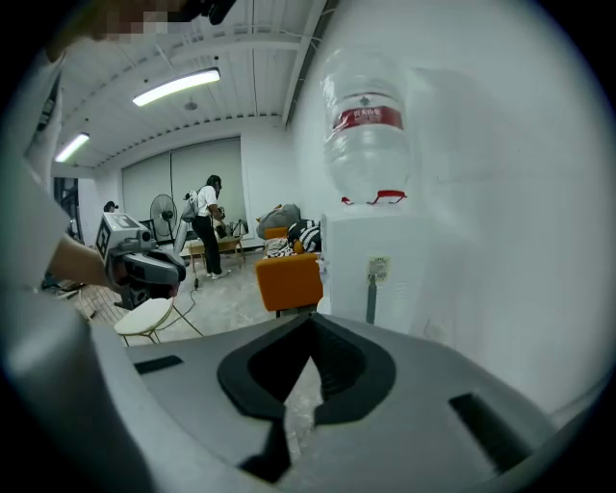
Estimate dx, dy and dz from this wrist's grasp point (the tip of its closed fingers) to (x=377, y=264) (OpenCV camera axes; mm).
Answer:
(176, 8, 232)

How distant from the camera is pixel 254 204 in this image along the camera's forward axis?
9.586 feet

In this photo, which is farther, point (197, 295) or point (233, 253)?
point (233, 253)

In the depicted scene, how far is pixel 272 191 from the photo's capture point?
2.92m

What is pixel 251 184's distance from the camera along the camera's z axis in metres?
2.83

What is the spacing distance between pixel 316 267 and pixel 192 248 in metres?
2.34

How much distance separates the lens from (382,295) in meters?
0.36

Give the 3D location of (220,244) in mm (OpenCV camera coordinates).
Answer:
(-1451, 70, 2160)

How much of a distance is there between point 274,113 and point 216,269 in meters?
3.27

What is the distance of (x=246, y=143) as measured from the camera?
8.601ft

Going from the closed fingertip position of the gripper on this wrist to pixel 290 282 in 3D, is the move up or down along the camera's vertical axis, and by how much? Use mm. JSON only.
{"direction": "down", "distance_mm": 245}

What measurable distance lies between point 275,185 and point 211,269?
2019 millimetres

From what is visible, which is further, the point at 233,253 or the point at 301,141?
the point at 233,253

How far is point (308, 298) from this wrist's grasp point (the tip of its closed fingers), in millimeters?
1021

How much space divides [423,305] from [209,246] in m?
2.34

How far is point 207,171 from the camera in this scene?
2672 millimetres

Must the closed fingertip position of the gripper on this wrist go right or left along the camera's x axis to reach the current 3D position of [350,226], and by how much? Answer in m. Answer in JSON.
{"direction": "right", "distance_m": 0.099}

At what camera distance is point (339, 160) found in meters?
0.39

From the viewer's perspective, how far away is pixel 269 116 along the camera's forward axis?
2.57 m

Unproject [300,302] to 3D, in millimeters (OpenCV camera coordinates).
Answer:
(-67, 474, 1039)

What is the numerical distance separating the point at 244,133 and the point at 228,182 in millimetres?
1131

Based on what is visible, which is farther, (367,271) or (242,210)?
(242,210)

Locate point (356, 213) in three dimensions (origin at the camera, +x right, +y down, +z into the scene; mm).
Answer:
(114, -65, 341)

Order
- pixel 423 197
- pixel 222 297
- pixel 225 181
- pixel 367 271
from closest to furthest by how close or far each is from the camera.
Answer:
pixel 367 271
pixel 423 197
pixel 222 297
pixel 225 181

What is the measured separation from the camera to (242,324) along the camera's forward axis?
1.05 metres

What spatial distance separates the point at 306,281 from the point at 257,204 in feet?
8.01

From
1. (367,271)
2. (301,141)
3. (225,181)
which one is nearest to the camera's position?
(367,271)
